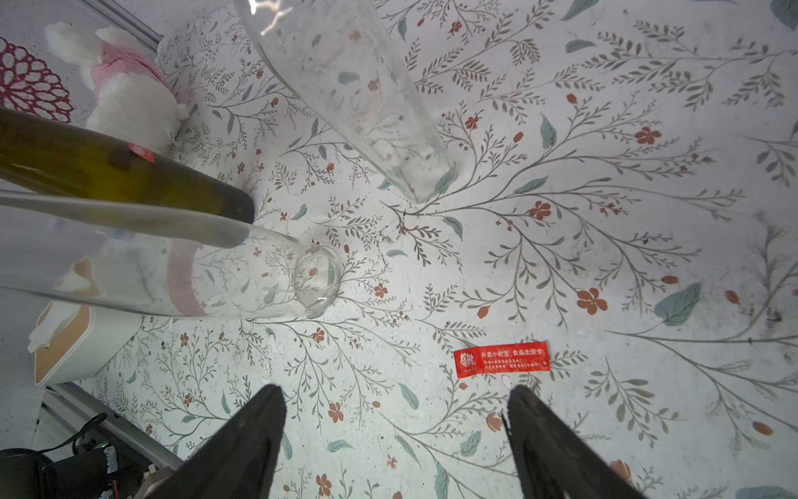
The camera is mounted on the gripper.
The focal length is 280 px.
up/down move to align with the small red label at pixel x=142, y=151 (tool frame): 39 millimetres up.
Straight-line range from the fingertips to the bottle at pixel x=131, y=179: 339 millimetres.
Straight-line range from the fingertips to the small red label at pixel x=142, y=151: 354 millimetres.
